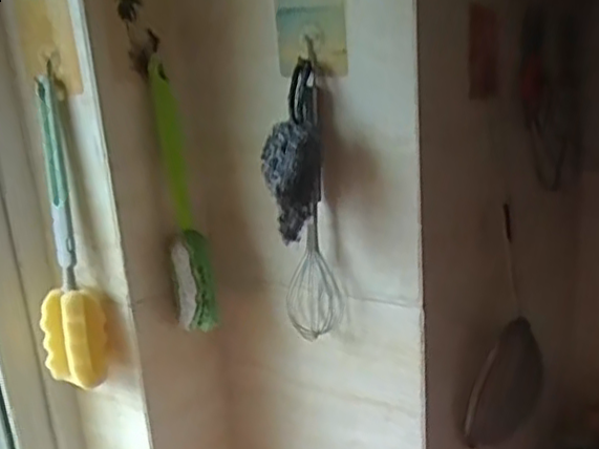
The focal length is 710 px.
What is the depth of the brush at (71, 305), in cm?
63.4
